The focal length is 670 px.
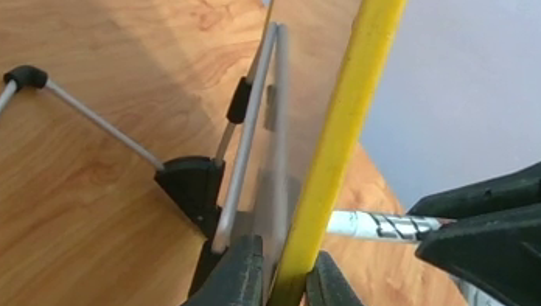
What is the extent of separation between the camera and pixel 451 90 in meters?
0.776

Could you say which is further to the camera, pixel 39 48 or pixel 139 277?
pixel 39 48

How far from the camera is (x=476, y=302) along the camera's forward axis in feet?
2.646

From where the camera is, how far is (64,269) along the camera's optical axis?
318mm

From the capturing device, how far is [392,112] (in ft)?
2.638

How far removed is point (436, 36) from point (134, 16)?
39.3 centimetres

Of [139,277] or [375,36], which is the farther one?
[139,277]

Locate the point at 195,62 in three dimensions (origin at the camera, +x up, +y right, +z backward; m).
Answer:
(0.072, -0.060, -0.541)

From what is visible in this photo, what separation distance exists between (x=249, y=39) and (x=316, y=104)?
21.56 inches

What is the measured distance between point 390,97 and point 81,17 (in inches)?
17.58

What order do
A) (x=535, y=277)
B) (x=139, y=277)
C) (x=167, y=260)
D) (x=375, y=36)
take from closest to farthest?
1. (x=375, y=36)
2. (x=535, y=277)
3. (x=139, y=277)
4. (x=167, y=260)

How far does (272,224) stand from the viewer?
0.456 feet

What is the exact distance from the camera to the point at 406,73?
0.785 m

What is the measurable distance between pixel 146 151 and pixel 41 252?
0.372 feet

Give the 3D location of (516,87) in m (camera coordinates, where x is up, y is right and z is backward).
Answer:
(0.074, 0.278, -0.752)

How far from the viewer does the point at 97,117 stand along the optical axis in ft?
1.286

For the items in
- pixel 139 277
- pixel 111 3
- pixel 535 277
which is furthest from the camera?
pixel 111 3

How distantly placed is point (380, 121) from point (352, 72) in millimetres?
720

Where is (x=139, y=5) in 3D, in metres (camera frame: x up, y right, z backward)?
(0.111, -0.099, -0.512)

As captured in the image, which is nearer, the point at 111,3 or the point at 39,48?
the point at 39,48

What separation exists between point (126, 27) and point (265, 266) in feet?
1.249

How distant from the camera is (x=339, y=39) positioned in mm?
110

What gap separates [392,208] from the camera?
0.735 metres
